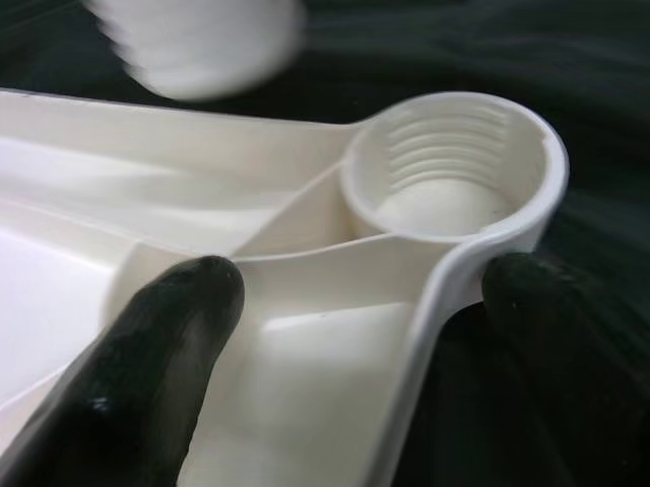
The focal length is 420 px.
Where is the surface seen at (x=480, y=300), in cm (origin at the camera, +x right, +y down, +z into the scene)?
(3.4, 1.4, 9.6)

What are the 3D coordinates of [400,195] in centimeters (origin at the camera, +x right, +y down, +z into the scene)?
(2.2, -1.5, 13.6)

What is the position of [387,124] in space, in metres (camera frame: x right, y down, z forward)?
(0.017, -0.036, 0.130)

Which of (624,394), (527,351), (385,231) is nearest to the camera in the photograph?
(624,394)

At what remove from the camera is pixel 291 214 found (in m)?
0.125

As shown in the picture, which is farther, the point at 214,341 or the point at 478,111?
the point at 478,111

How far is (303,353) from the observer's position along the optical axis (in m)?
0.115

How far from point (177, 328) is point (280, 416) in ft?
0.174

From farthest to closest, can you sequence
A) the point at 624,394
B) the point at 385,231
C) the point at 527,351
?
the point at 385,231, the point at 527,351, the point at 624,394

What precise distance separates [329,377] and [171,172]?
12.5 cm

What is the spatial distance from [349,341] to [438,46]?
0.163 metres

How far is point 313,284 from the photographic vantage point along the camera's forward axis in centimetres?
11.6

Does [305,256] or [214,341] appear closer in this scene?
[214,341]

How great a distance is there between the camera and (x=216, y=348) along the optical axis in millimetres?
85

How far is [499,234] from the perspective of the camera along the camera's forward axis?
93 millimetres

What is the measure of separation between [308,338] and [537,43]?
172mm

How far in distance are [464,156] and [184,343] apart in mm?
101

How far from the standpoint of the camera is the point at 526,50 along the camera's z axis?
0.189m

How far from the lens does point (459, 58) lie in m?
0.196

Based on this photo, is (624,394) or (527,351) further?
(527,351)

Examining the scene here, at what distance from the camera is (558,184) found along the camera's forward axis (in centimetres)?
10.2

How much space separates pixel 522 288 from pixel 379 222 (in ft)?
0.137

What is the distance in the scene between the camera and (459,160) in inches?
5.19
